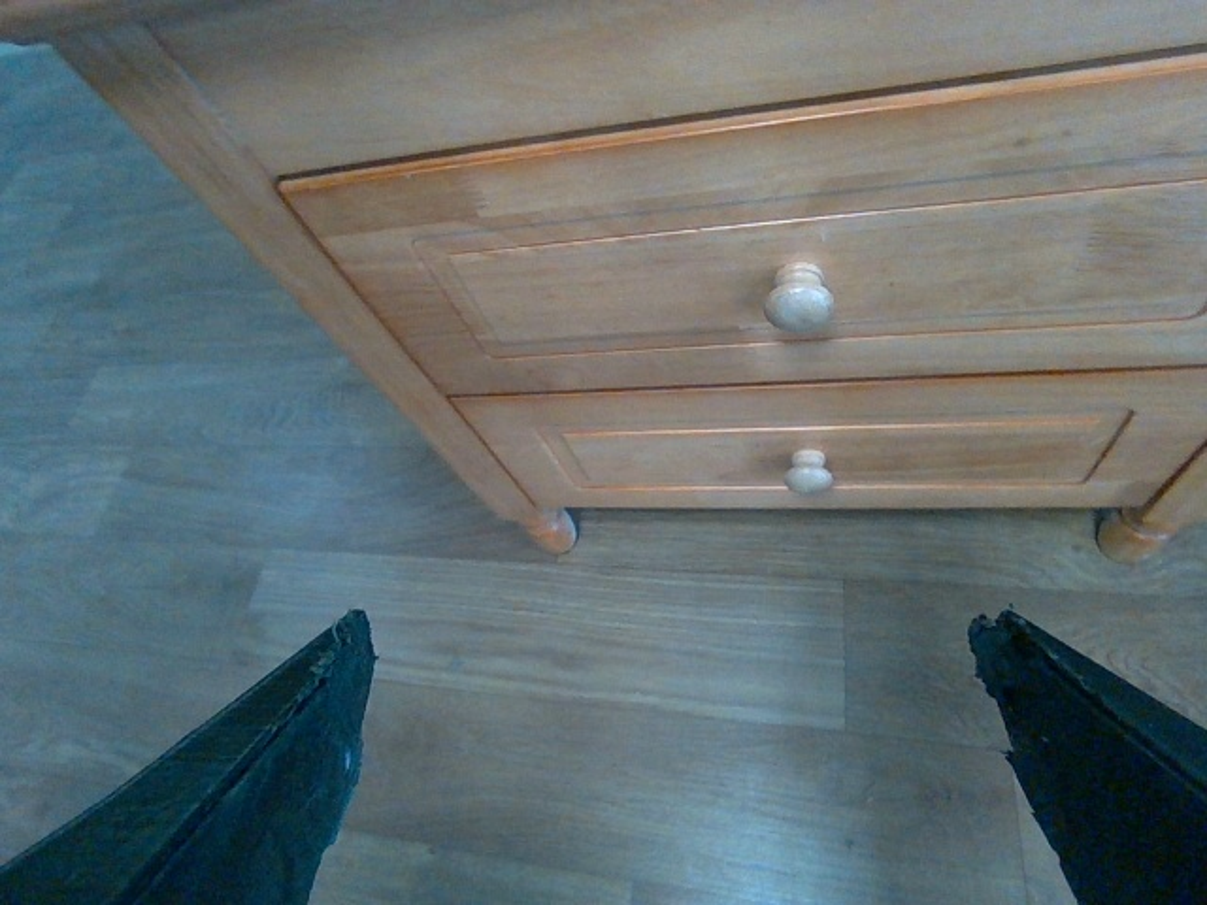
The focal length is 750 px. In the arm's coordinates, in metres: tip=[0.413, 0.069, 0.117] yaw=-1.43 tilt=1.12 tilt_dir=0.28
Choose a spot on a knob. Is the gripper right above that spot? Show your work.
Knob: pixel (802, 300)
Where the gripper would land: (814, 875)
Gap right in the picture ~ 0.032 m
Gap up in the picture ~ 0.157 m
Picture right, in the arm's axes = (cos(yaw), sin(yaw)) = (cos(-1.43), sin(-1.43)) = (0.140, -0.990)
Picture up, in the arm's axes = (-sin(yaw), cos(yaw)) = (0.990, 0.140)
Move = gap right * picture right + gap up * picture up = 0.032 * (0.140, -0.990) + 0.157 * (0.990, 0.140) = (0.160, -0.010) m
New position = tip + move = (0.413, 0.069) + (0.160, -0.010) = (0.573, 0.059) m
Distance to move = sqrt(0.160**2 + (-0.010)**2) = 0.160 m
Lined up (within 0.02 m)? 0.160 >= 0.02, so no
